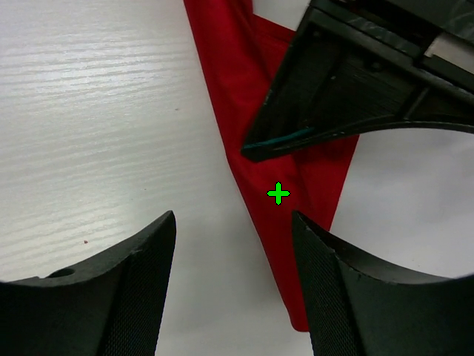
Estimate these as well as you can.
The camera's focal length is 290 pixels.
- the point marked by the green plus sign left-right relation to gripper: Right.
